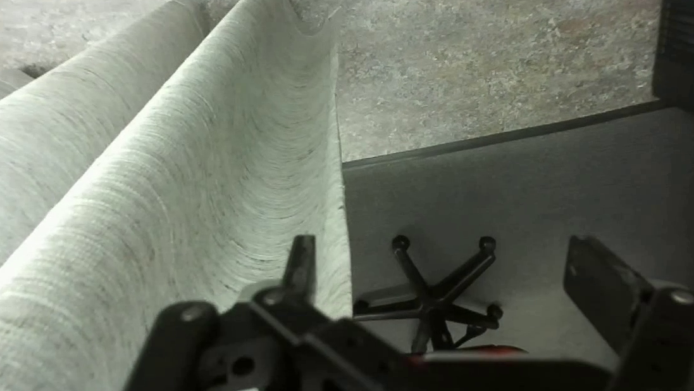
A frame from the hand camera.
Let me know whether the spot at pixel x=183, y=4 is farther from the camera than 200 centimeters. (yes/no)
No

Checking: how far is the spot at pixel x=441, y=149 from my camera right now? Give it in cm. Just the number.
154.6

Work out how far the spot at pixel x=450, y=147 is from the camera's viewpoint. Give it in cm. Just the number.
154.4

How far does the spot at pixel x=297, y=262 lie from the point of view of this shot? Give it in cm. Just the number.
13.7

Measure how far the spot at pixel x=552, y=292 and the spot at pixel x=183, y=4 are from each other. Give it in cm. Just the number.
164.2

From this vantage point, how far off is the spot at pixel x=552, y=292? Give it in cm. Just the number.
183.6

